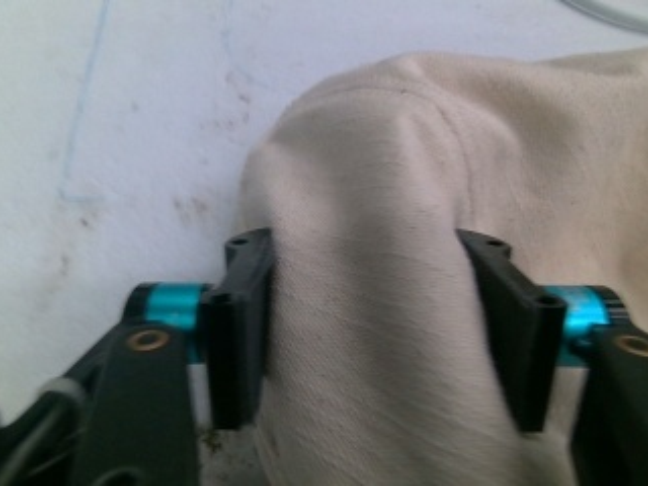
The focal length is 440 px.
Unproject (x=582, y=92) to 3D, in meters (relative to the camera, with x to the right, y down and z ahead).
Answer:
(0.079, -0.046, 0.134)

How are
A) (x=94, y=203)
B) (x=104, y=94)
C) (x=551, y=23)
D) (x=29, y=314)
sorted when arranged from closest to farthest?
(x=29, y=314)
(x=94, y=203)
(x=104, y=94)
(x=551, y=23)

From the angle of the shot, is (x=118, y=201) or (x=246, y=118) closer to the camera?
(x=118, y=201)

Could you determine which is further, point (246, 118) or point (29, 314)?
point (246, 118)

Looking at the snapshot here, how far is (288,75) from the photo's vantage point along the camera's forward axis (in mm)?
184

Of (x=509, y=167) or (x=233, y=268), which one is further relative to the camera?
(x=509, y=167)

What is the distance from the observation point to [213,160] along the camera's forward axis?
155mm

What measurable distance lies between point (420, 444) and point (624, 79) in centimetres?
13.4

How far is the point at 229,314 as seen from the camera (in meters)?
0.07

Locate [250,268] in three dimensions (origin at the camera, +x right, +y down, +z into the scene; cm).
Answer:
(-1.4, 0.5, 8.3)

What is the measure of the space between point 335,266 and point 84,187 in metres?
0.10

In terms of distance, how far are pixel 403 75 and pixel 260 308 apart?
83 millimetres

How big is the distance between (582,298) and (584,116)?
7.8cm

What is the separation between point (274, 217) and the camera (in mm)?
99

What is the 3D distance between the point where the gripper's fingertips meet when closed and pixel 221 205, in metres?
0.06

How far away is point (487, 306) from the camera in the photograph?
84 mm

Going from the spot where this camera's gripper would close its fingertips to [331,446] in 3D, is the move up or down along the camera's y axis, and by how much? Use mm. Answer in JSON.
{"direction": "down", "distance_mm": 27}

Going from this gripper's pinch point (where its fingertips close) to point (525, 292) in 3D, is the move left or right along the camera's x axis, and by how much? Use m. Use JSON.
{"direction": "right", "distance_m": 0.026}

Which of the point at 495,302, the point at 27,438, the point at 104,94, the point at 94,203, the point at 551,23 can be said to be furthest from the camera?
the point at 551,23

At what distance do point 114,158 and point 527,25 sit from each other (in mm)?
211

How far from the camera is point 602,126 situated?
136mm

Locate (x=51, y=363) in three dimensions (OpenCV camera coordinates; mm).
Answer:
(-71, 31, 113)

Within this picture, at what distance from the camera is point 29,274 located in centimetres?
12.5

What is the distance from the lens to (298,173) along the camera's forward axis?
4.25 inches

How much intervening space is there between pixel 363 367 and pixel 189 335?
0.102 ft

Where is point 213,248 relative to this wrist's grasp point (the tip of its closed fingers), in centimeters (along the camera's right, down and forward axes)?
(-4.3, -0.6, 2.2)

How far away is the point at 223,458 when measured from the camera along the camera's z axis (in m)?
0.10
